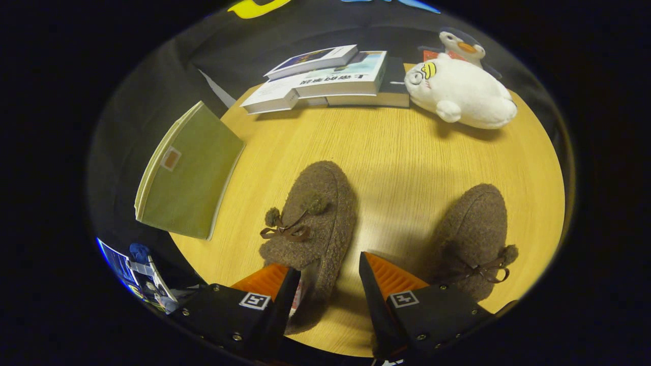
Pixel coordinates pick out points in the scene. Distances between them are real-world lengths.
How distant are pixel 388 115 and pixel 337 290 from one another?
1.030ft

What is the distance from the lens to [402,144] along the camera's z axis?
22.2cm

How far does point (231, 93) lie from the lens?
69.9 cm

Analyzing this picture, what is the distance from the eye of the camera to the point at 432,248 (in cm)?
15.6

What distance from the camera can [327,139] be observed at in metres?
0.27

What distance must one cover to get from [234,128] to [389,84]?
43.8cm

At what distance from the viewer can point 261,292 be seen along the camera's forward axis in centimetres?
7.3

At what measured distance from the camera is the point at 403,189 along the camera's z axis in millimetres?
196

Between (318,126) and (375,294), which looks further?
(318,126)

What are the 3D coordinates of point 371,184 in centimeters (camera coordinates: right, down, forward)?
(5.2, -0.8, 21.3)

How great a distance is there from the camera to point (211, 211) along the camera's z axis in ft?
0.90

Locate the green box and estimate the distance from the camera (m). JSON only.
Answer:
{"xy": [188, 172], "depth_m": 0.215}

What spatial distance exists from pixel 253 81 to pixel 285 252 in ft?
2.90

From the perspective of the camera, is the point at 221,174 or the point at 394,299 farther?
the point at 221,174

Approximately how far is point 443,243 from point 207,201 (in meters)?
0.38

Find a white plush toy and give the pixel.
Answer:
(463,91)

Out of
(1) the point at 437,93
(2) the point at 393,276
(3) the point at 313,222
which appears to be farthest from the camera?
(1) the point at 437,93

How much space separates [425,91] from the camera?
0.566 feet

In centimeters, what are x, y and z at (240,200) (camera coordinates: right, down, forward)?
(-16.7, 2.2, 27.6)
